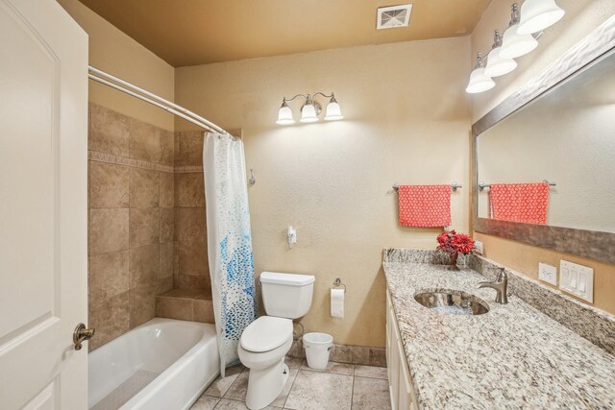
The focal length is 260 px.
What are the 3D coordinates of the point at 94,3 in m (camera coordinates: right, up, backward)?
(-1.40, 1.33, -1.73)

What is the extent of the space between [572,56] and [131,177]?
2.64 m

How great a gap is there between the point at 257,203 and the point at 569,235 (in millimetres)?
2023

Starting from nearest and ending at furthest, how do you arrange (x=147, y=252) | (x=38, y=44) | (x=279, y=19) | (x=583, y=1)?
1. (x=38, y=44)
2. (x=583, y=1)
3. (x=279, y=19)
4. (x=147, y=252)

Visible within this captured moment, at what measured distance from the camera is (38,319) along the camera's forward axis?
777 millimetres

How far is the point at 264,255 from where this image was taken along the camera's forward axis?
238 cm

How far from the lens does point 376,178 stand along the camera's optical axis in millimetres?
2170

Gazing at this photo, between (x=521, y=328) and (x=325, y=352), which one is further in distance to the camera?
(x=325, y=352)

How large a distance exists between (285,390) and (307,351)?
12.7 inches

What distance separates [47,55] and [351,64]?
1960 mm

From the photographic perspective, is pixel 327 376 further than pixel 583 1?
Yes

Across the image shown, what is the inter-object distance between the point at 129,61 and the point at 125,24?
0.85 ft

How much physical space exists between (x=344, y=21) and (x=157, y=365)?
2.93 metres

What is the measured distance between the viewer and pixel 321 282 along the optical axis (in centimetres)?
227

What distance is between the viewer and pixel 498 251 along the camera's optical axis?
165 centimetres

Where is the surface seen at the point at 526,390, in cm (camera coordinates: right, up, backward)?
(57, -49, -69)

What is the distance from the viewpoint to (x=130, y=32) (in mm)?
2029

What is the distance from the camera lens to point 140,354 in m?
2.03

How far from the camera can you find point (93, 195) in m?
1.77

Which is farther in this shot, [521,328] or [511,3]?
[511,3]

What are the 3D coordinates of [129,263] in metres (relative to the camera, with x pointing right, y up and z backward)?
(-1.38, -0.45, -2.04)

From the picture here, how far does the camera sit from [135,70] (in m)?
2.14

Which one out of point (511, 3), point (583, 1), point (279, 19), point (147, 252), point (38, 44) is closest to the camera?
point (38, 44)
